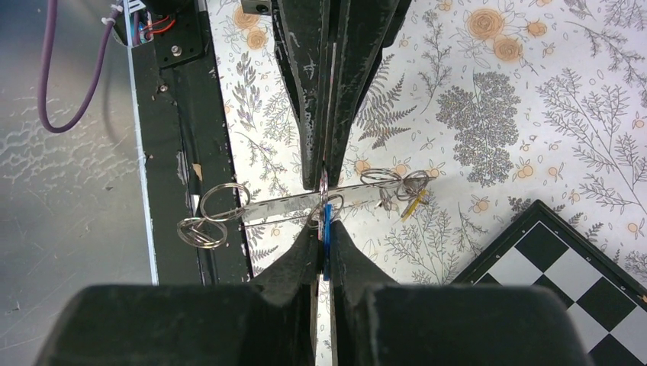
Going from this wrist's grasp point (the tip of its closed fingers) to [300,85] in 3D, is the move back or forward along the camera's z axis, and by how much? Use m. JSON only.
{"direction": "back", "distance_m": 0.026}

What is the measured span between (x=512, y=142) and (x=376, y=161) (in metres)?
0.148

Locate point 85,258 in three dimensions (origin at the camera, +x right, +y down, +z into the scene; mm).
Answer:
(-320, 96, 434)

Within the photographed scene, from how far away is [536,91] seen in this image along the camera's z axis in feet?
1.181

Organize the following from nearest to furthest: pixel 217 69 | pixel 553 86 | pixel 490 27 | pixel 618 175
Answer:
pixel 618 175
pixel 553 86
pixel 490 27
pixel 217 69

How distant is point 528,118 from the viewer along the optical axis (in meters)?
0.357

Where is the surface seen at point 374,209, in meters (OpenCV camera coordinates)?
(0.054, 0.025, 0.374)

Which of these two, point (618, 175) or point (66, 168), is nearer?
point (618, 175)

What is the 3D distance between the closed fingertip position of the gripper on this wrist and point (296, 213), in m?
0.246

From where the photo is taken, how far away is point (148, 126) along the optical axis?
446mm

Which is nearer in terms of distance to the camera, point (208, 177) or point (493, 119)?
point (493, 119)

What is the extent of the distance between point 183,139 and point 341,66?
1.218 ft

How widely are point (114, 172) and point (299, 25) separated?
1.433 ft

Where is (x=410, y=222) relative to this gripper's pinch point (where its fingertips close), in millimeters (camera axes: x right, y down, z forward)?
(94, 21, 215)

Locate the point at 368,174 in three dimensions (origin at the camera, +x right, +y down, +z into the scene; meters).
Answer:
(0.048, -0.014, 0.382)

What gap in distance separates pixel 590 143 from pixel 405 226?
0.211 m

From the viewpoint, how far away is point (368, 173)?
0.381 m

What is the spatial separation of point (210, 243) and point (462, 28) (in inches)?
15.59

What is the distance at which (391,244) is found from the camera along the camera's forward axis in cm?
36.5

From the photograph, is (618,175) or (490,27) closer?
(618,175)

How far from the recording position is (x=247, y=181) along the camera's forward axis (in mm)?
409

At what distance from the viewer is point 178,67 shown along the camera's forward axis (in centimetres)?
45.3

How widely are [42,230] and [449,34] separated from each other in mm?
597

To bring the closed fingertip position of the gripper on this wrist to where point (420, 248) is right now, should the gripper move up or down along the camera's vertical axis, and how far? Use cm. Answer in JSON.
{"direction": "down", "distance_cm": 4.9}

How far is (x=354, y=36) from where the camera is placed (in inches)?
4.52

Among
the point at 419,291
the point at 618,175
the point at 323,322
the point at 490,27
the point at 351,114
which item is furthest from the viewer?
the point at 490,27

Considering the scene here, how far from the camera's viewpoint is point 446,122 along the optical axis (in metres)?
0.373
